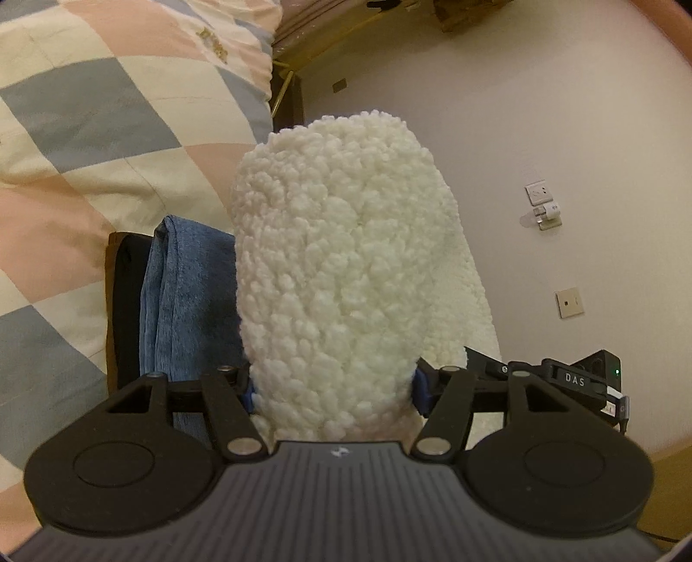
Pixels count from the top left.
Query: Which is further into the scene, the checked pastel quilt at (x=87, y=143) or the surface at (x=379, y=419)?
Result: The checked pastel quilt at (x=87, y=143).
Query: Estimate the camera's range to the pale wall at (x=540, y=129).
Result: 97.2 centimeters.
Query: I'm wondering how far the surface at (x=334, y=18) is from the folded blue garment at (x=181, y=294).
Result: 176.3 centimeters.
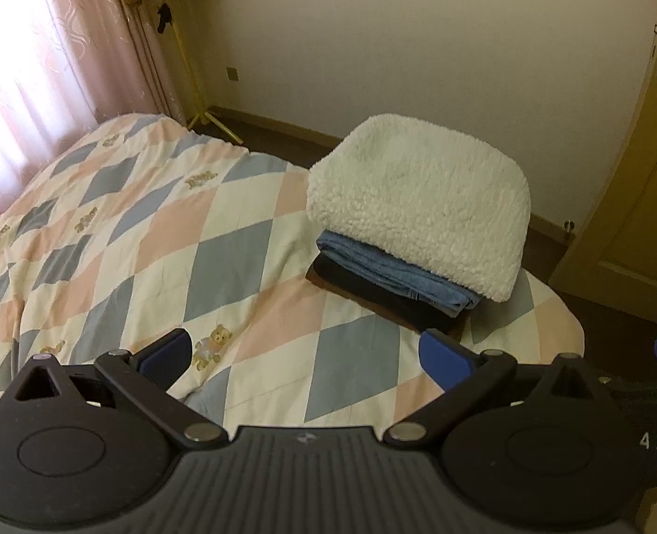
Query: Which is further into the scene, the surface at (x=87, y=158) or the yellow stand at (x=201, y=103)?
Result: The yellow stand at (x=201, y=103).
Query: Estimate the camera's range to the surface at (x=140, y=416).
Result: 6.7 centimeters.
Query: I'm wondering how far the yellow stand at (x=201, y=103) is from the diamond-patterned quilt at (x=126, y=239).
Result: 158.3 centimeters.
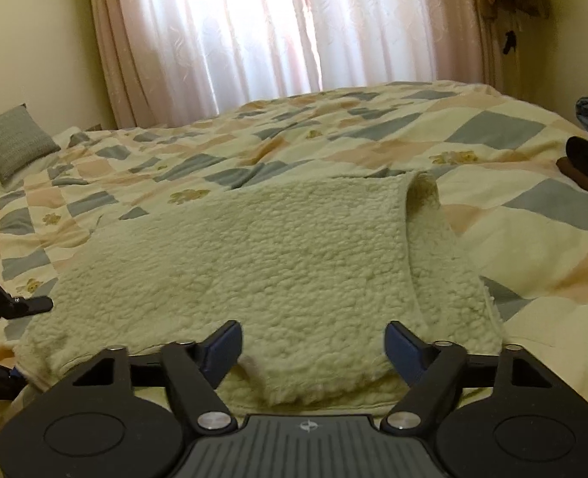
Query: Which is further into the scene, the surface at (x=402, y=35) or the patchwork quilt at (x=356, y=144)?
Result: The surface at (x=402, y=35).
Query: Estimate the camera's range to the bed at (x=527, y=230).
Result: 27.3 centimeters.
Query: I'm wondering how far the fleece garment at (x=270, y=264) is from the curtain at (x=236, y=41).
Result: 193.6 centimeters.
